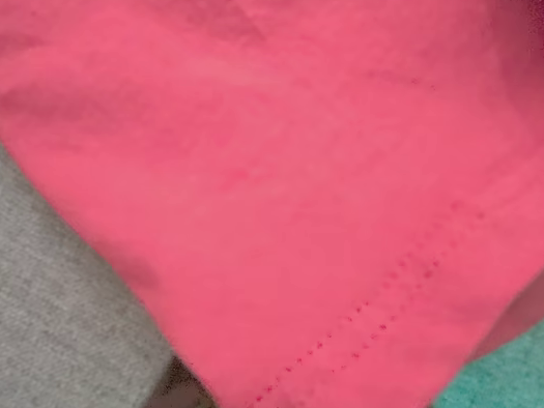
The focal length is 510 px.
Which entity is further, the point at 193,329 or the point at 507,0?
the point at 507,0

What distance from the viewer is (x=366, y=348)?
9.0 cm

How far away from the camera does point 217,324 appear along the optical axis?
3.71 inches

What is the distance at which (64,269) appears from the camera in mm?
108

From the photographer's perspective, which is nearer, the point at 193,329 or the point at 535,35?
the point at 193,329

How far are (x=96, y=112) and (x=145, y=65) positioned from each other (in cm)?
1.5

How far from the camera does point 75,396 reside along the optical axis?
0.100m

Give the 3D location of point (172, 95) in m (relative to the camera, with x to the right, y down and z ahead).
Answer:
(-0.022, -0.023, 0.118)

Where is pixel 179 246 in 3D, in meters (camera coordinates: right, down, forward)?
(-0.019, 0.009, 0.104)

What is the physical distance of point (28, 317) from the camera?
105mm

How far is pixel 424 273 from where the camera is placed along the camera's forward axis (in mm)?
98

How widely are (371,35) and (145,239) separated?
67 mm

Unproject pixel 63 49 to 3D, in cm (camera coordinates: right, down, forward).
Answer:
(-4.8, -3.5, 12.3)

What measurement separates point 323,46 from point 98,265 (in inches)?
2.74

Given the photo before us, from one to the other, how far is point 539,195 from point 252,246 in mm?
59

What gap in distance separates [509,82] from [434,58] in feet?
0.055

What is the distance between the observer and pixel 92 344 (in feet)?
0.335

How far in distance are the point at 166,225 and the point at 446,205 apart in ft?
0.189

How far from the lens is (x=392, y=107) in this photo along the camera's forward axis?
11.5 centimetres

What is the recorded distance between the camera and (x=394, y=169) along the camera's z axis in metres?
0.110
